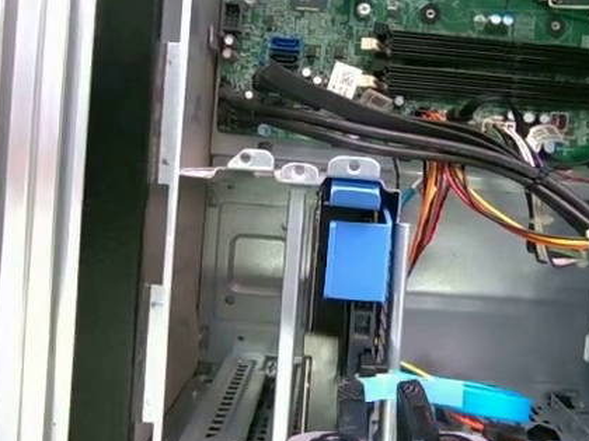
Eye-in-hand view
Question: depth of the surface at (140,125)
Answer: 7 in

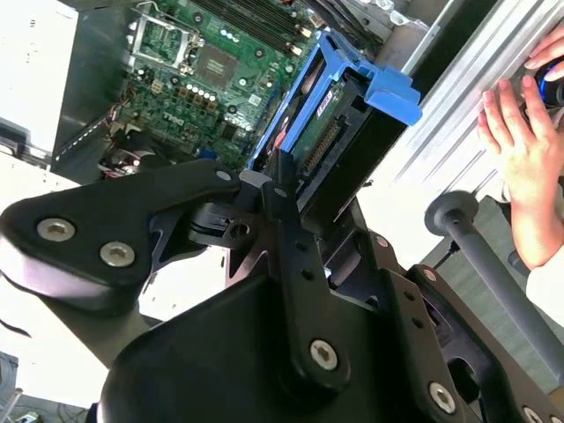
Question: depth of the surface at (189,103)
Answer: 17 in

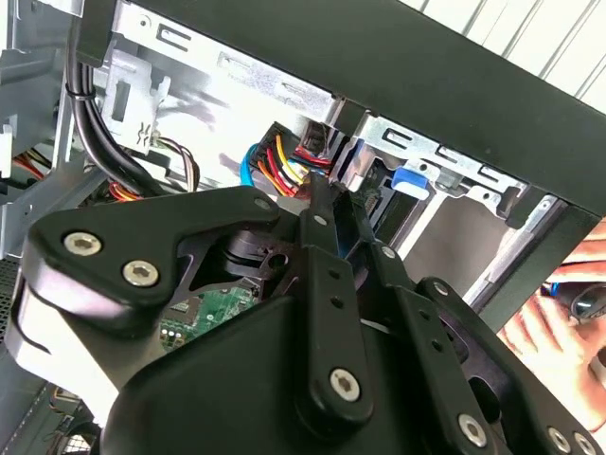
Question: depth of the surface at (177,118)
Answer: 12 in

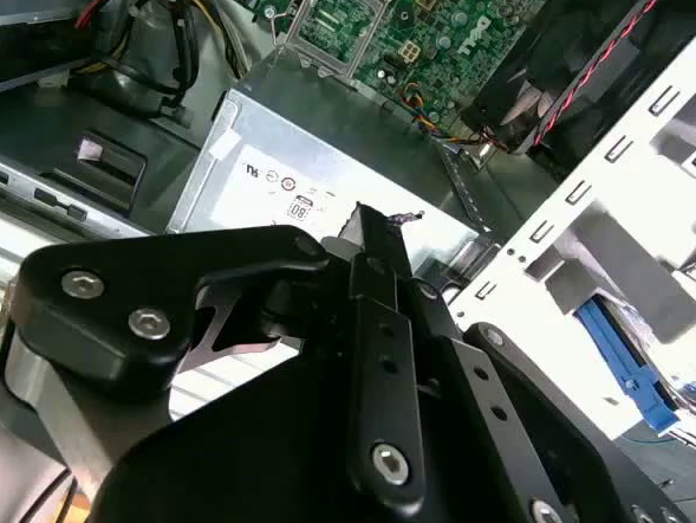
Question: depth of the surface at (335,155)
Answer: 8 in

